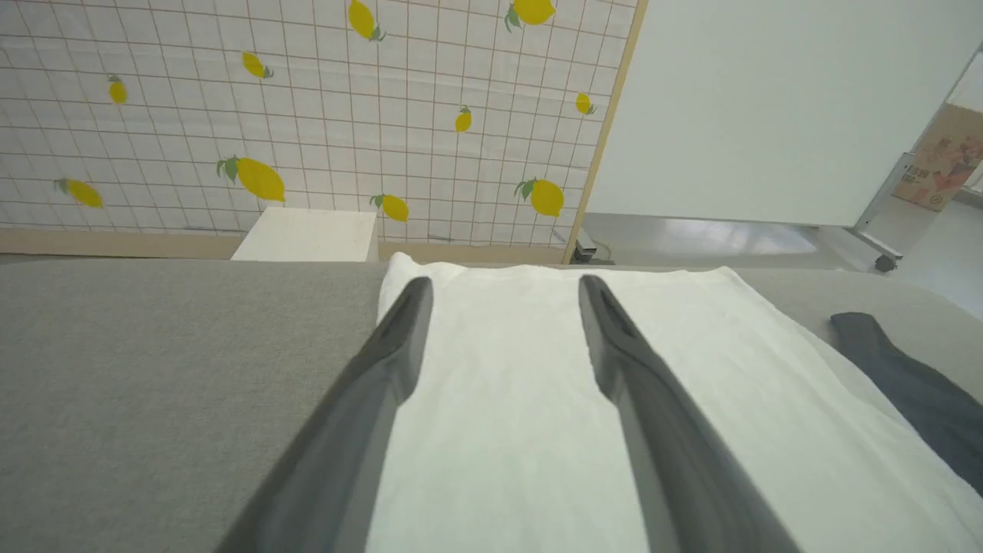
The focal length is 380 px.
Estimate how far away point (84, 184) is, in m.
0.69
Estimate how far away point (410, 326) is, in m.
0.09
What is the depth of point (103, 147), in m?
0.66
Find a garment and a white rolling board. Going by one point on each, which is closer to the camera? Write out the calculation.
Garment: at (906, 379), depth: about 28.3 cm
White rolling board: at (295, 235), depth: about 71.9 cm
Compare the depths: 28.3 < 71.9
Answer: garment
